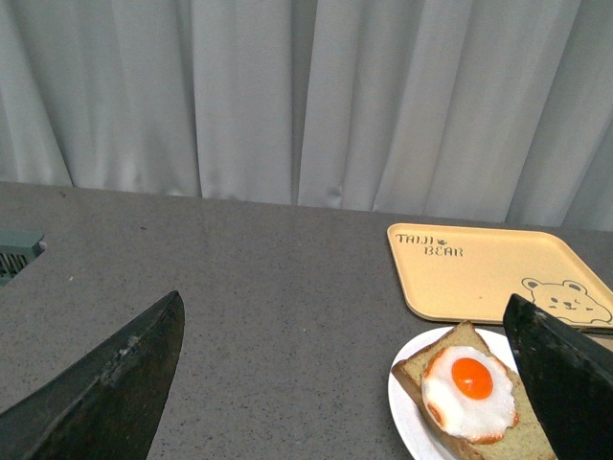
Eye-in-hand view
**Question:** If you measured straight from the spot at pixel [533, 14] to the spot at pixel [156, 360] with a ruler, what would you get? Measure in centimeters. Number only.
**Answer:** 66.6

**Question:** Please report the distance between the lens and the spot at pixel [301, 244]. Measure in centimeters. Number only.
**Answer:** 62.1

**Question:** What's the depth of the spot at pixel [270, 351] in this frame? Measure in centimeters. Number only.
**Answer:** 43.5

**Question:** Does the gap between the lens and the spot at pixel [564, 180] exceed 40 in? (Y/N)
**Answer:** N.

